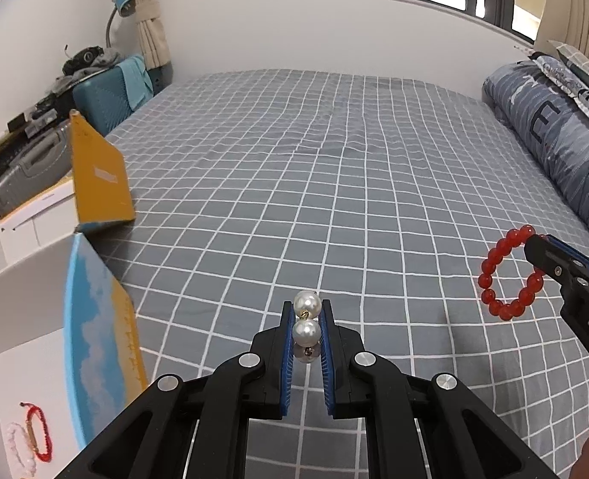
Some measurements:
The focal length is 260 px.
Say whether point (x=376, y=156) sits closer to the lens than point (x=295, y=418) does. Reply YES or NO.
NO

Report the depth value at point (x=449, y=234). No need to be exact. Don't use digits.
Thirty-five centimetres

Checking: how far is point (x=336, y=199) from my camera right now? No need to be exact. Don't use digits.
Forty-one centimetres

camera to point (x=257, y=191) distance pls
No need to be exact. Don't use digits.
Forty-three centimetres

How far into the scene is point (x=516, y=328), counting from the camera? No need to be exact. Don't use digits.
Twenty-two centimetres

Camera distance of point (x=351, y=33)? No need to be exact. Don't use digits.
Seventy-eight centimetres

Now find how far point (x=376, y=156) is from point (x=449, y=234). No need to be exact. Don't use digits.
Twenty-six centimetres

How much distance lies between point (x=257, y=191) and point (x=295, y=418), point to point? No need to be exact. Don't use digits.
Thirty-four centimetres

